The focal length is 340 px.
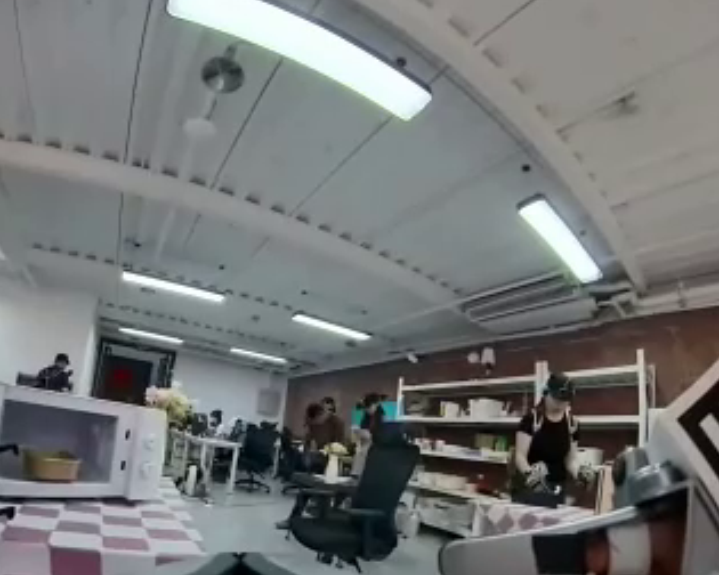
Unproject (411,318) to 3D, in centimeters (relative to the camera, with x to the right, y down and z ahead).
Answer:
(70.6, 39.7, 481.7)

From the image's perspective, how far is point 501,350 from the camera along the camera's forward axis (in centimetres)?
443.3

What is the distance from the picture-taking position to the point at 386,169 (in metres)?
2.666

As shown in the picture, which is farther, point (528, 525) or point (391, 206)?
point (391, 206)

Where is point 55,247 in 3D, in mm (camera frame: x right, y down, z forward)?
(-3578, -754, 3260)

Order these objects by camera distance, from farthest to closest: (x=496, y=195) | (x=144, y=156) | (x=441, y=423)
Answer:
1. (x=441, y=423)
2. (x=496, y=195)
3. (x=144, y=156)

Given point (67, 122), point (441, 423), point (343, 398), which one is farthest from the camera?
point (343, 398)

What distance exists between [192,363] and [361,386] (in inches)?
101.37

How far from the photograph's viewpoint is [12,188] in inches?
88.70

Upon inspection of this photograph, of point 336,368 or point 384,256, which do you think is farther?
point 336,368

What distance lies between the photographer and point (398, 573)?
2.188 meters

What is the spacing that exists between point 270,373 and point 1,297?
4.035 meters

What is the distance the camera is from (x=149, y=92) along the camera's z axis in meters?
1.878

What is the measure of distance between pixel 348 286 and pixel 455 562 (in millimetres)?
4252

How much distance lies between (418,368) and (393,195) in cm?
276.7

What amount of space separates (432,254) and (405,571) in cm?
293.7

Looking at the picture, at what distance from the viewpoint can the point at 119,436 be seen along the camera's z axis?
2.037 feet

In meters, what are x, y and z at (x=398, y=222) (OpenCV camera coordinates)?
(0.346, -0.574, 3.256)

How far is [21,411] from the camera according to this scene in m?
0.552

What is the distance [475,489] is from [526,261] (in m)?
2.493

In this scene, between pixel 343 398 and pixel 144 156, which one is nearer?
pixel 144 156

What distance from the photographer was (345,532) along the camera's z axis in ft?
5.221

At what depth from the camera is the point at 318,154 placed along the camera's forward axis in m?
2.519
